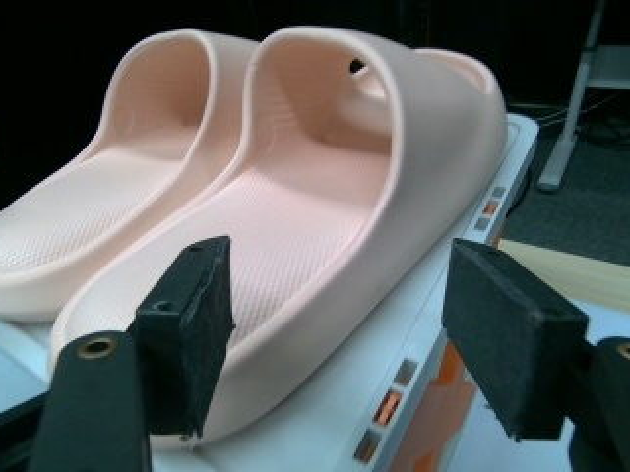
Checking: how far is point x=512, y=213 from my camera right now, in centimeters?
Close to 153.8 cm.

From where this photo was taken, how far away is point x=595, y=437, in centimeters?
Looks like 6.3 cm.

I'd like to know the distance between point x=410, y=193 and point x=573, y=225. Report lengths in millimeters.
Around 1525 mm, point to point.

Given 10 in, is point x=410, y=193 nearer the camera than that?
Yes.

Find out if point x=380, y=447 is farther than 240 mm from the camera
No.

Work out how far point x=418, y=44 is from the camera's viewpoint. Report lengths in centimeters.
It's roughly 178.3 cm from the lens.

